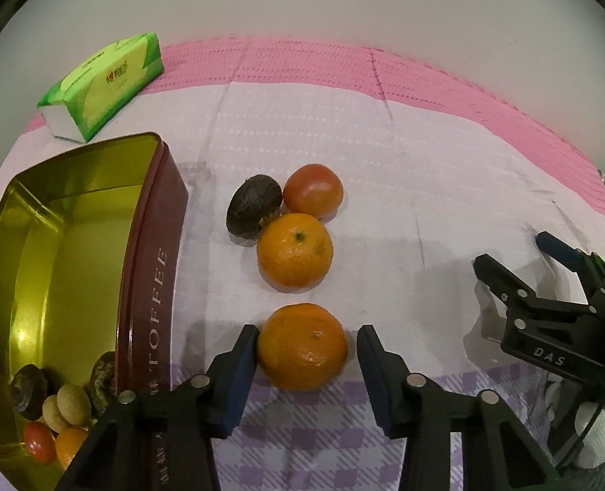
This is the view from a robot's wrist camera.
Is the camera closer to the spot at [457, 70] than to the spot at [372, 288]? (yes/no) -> No.
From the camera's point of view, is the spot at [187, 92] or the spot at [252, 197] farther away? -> The spot at [187, 92].
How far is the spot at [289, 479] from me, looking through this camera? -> 9.3 cm.
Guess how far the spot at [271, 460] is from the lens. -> 9.7 cm.
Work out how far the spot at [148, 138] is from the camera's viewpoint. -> 11.6 cm.
